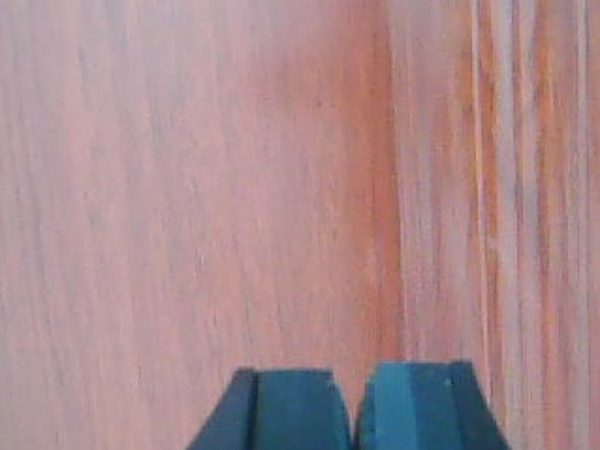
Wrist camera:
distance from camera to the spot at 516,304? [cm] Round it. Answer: 24
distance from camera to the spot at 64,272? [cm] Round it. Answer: 25
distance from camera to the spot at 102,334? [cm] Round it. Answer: 26
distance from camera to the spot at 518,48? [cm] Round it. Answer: 22
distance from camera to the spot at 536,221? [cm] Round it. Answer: 24
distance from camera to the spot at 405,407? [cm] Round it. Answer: 9
